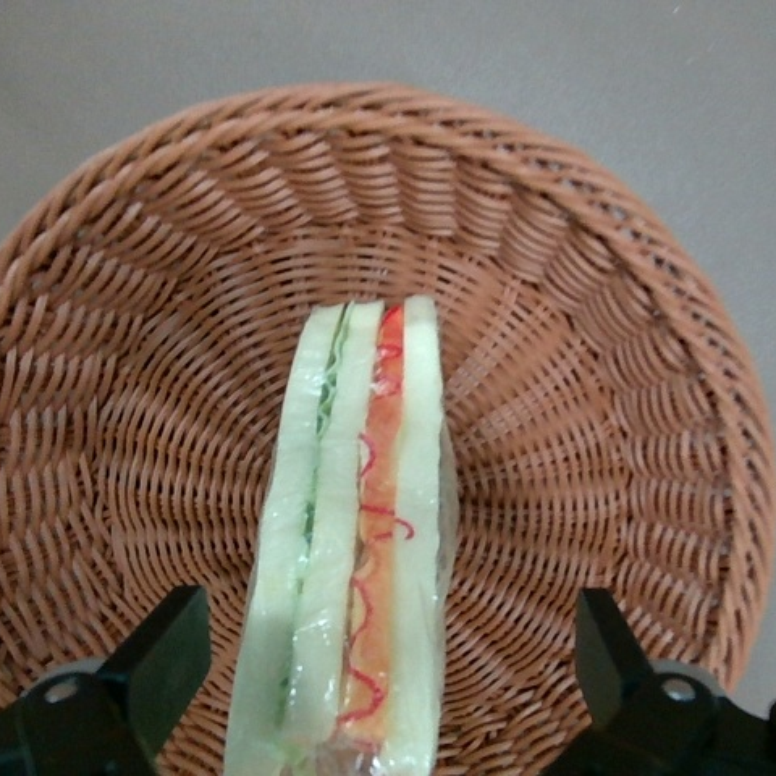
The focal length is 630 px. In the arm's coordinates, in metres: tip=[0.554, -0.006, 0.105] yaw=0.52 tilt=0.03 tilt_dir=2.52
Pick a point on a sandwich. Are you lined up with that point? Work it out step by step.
Sandwich: pixel (354, 534)
Spot straight below the gripper: (397, 597)
Error right in the picture ≈ -0.012 m
Error up in the picture ≈ 0.016 m
Picture right, in the arm's axes = (cos(yaw), sin(yaw)) = (cos(0.52), sin(0.52)) = (0.868, 0.497)
Picture up, in the arm's axes = (-sin(yaw), cos(yaw)) = (-0.497, 0.868)
Move = error right × picture right + error up × picture up = -0.012 × (0.868, 0.497) + 0.016 × (-0.497, 0.868) = (-0.018, 0.008) m
Target = tip + move = (0.554, -0.006) + (-0.018, 0.008) = (0.536, 0.002) m
Distance to move = √((-0.018)² + 0.008²) = 0.01970 m
Lined up (within 0.02 m)? 0.01970 < 0.02, so yes
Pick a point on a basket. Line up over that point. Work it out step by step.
Basket: pixel (602, 374)
Spot straight below the gripper: (397, 597)
Error right in the picture ≈ 0.074 m
Error up in the picture ≈ 0.049 m
Picture right, in the arm's axes = (cos(yaw), sin(yaw)) = (cos(0.52), sin(0.52)) = (0.868, 0.497)
Picture up, in the arm's axes = (-sin(yaw), cos(yaw)) = (-0.497, 0.868)
Move = error right × picture right + error up × picture up = 0.074 × (0.868, 0.497) + 0.049 × (-0.497, 0.868) = (0.040, 0.079) m
Target = tip + move = (0.554, -0.006) + (0.040, 0.079) = (0.594, 0.073) m
Distance to move = √(0.040² + 0.079²) = 0.089 m
Lined up to begin with (within 0.02 m)? 0.089 ≥ 0.02, so no
